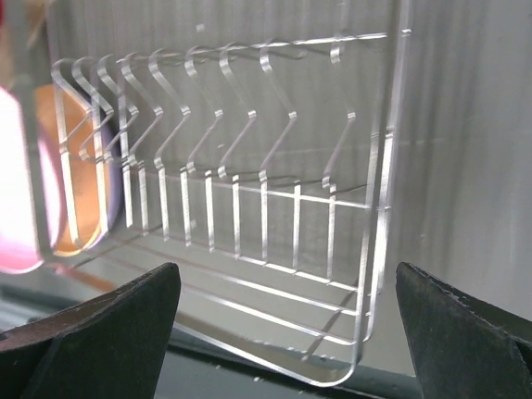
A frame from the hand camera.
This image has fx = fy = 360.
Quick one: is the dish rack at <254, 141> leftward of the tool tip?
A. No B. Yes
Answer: B.
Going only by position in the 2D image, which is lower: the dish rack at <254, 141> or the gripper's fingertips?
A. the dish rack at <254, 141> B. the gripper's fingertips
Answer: B.
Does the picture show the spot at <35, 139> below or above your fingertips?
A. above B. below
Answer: A.
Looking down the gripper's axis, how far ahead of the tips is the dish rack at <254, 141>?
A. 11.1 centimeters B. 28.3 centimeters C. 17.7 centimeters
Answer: C.
